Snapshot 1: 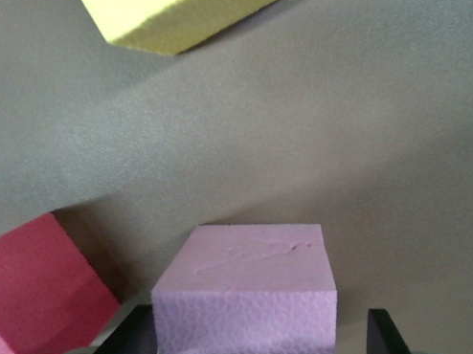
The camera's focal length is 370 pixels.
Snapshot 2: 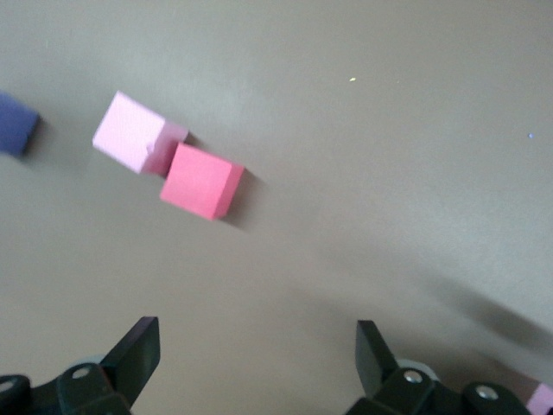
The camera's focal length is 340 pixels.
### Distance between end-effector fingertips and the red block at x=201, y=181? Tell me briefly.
8.1 inches, roughly.

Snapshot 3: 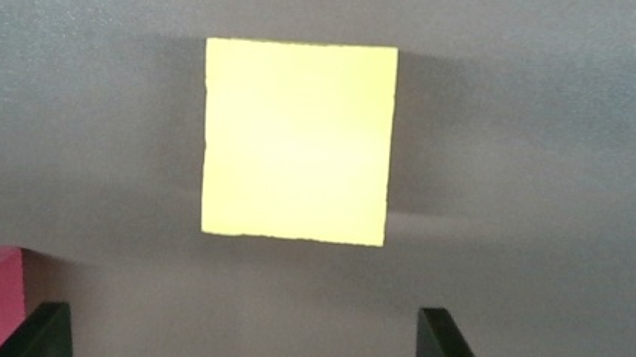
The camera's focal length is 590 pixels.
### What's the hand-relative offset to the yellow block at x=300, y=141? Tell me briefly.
Move 0.6 inches right, 2.1 inches up and 1.0 inches forward.

